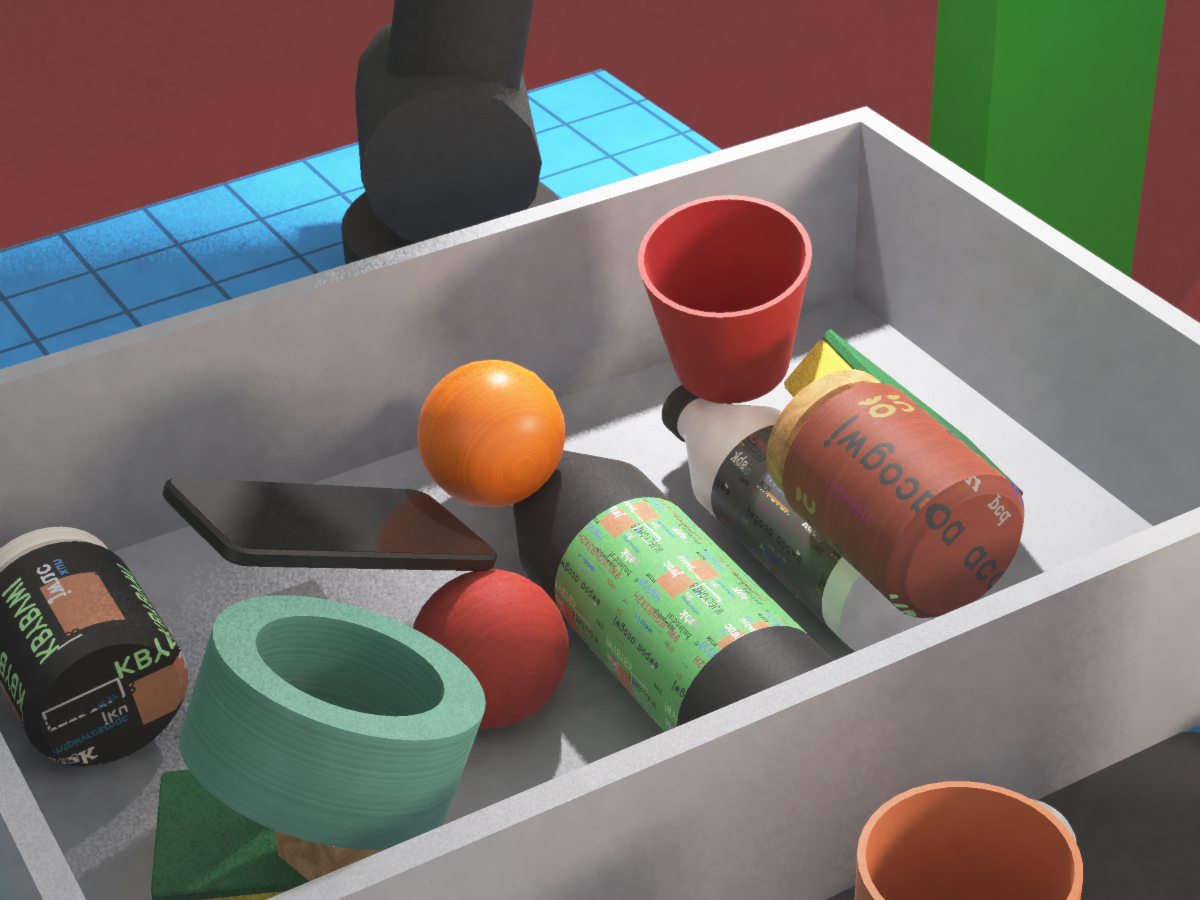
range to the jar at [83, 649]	0.950 meters
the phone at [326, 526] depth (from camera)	0.951 meters
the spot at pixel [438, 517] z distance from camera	1.008 meters
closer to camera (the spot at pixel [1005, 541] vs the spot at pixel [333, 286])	the spot at pixel [1005, 541]
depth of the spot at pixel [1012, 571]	1.087 meters
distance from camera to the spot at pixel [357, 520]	0.970 meters
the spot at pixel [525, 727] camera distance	1.006 meters
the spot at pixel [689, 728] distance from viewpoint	0.831 meters
